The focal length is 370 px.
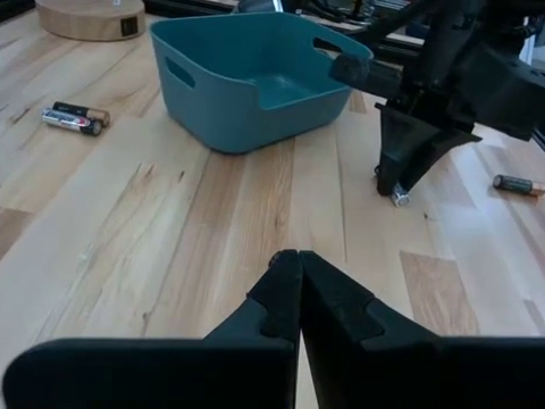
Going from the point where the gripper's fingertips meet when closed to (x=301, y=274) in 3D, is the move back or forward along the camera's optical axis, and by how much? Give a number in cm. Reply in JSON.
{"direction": "back", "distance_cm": 2.1}

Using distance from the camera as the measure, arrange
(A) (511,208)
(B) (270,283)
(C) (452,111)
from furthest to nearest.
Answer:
1. (A) (511,208)
2. (C) (452,111)
3. (B) (270,283)

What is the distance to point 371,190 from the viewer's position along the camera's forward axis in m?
0.338

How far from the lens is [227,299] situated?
223mm

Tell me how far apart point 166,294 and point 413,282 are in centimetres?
17.0

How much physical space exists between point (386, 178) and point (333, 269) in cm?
25.0

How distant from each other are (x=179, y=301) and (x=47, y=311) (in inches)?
2.81

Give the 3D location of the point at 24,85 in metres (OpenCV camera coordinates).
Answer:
(-0.253, -0.121, 0.365)

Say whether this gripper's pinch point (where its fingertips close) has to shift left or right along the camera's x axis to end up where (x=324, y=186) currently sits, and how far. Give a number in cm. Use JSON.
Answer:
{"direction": "right", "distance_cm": 3.8}

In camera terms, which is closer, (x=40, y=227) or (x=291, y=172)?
(x=40, y=227)

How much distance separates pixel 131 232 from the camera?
0.817 ft

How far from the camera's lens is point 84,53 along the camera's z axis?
0.443 meters

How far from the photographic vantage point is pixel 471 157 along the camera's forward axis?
41.9 cm

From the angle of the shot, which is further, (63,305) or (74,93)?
(74,93)

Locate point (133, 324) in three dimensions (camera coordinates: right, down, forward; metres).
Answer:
(-0.077, 0.066, 0.200)

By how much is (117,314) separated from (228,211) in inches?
4.36

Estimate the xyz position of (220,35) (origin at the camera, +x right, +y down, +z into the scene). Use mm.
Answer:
(-56, -183, 397)

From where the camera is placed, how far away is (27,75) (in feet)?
1.252

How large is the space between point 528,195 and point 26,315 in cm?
44.1

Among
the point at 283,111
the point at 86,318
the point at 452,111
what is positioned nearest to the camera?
the point at 86,318

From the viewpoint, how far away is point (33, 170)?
0.276 m

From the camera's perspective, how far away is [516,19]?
0.261m

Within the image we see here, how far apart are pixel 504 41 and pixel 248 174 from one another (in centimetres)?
21.6

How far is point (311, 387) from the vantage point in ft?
0.626

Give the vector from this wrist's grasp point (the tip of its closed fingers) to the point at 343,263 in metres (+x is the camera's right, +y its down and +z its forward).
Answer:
(0.043, 0.022, 0.155)

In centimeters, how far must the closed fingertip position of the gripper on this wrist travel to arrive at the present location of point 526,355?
7.6

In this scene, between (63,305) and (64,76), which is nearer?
(63,305)
